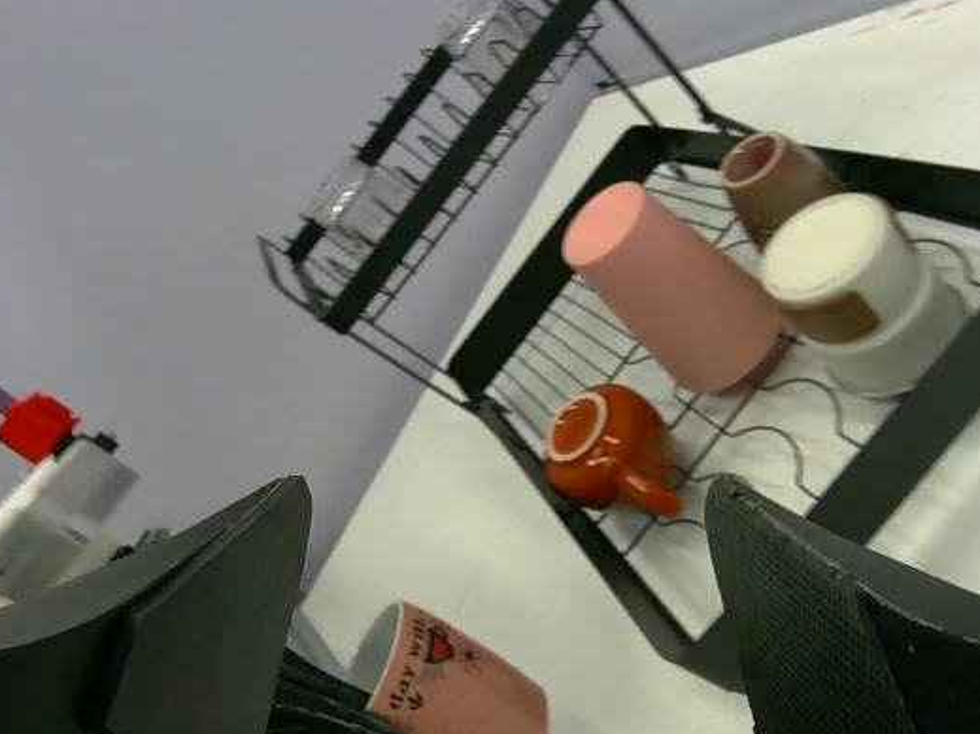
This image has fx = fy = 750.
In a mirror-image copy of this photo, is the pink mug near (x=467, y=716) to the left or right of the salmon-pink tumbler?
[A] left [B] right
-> [B]
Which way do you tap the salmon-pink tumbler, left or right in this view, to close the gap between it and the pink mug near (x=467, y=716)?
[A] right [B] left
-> [B]
